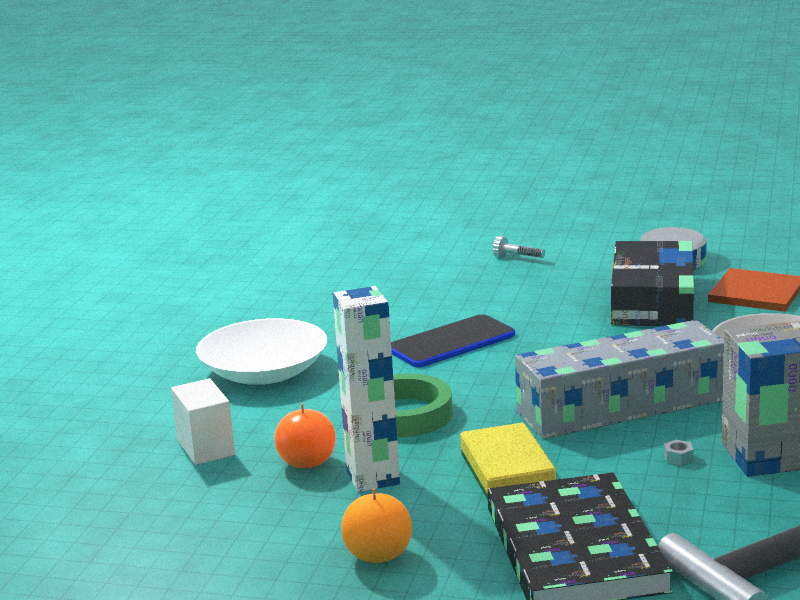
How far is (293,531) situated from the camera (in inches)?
55.14

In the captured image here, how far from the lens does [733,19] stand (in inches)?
128.95

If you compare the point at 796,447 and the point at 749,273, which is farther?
the point at 749,273

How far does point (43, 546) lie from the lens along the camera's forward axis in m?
1.401

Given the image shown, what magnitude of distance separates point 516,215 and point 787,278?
1.452ft

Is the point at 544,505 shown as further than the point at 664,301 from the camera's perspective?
No

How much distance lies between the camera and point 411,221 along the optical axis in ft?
7.149

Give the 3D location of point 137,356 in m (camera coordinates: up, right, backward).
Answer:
(-0.066, -0.307, -1.790)

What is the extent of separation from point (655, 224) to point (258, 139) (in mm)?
800

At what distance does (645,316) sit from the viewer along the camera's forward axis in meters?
1.784

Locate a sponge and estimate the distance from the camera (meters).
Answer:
[505, 456], 1.458 meters

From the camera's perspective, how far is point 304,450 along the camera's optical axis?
4.860 ft

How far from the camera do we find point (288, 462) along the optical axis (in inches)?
58.96

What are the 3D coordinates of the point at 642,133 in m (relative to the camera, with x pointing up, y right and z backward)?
(0.274, 0.399, -2.521)

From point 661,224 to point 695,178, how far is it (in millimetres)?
211

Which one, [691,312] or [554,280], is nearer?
[691,312]

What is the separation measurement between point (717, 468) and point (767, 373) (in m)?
0.115

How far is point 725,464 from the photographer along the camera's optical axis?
4.826 ft

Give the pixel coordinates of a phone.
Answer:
(451, 340)
